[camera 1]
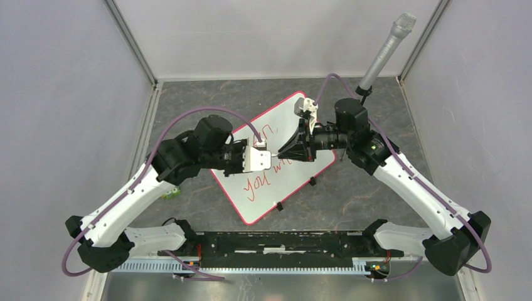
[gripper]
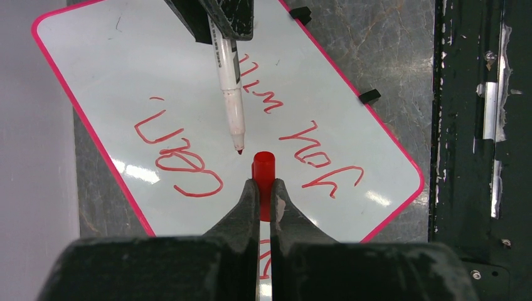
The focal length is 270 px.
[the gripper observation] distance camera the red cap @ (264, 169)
13.5 cm.

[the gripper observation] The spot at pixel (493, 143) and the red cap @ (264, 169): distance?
33.9 cm.

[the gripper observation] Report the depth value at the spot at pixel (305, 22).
39.7 cm.

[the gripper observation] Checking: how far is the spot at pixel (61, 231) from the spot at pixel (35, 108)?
27.7 cm.

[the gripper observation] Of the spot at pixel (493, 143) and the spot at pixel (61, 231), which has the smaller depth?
The spot at pixel (493, 143).

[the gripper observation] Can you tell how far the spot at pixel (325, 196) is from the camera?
30.3 cm.

